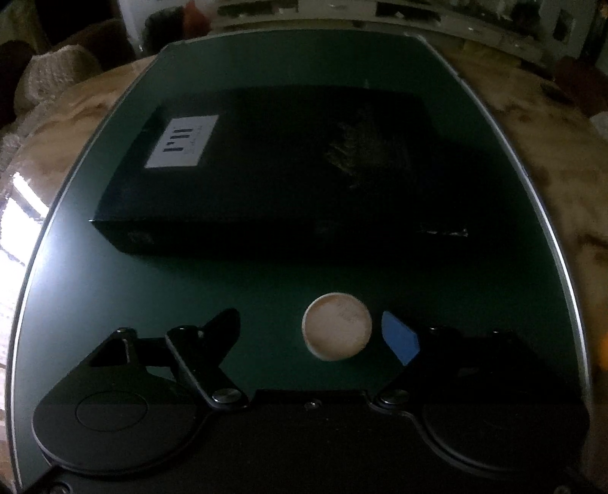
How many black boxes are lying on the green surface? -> One black box.
Depth-wise, the green mat @ [114, 274] or the small white jar @ [336, 326]: which comes first? Reply in plain English. -> Of the green mat @ [114, 274] and the small white jar @ [336, 326], nearest the camera position is the small white jar.
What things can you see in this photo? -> A black box and a small round pale object sit on a dark green board on a brown table, with a black gripper in front.
what depth is the black box @ [266, 167] at
Measure in cm. Round it. Reply in plain English. -> The range from the camera to the black box @ [266, 167] is 18 centimeters.
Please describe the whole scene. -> A dark green board with a pale shiny rim lies on a glossy brown table in a dimly lit room. A black box with a white label rests on it, and a small round pale object sits nearer the camera between the tips of a black gripper. Some furniture is faintly visible in the background.
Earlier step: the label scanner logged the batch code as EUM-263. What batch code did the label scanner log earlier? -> EUM-263
